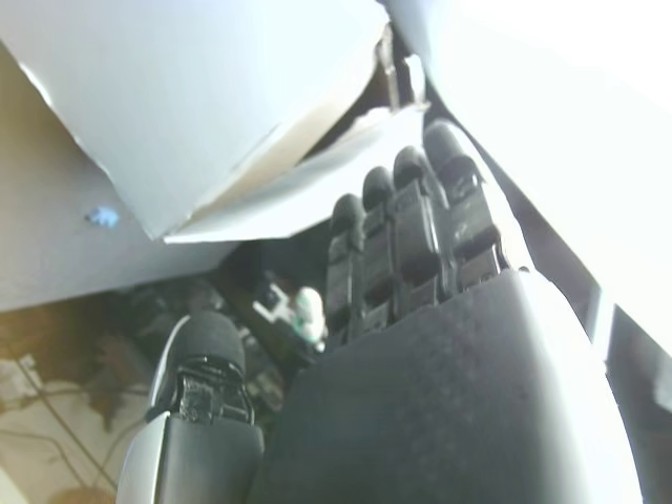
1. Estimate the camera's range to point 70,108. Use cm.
approx. 15.8 cm
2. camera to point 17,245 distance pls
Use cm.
approx. 33.9 cm
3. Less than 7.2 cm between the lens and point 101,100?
no
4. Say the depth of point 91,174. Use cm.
approx. 33.0 cm
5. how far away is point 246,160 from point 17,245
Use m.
approx. 0.353 m
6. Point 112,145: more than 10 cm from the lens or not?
yes
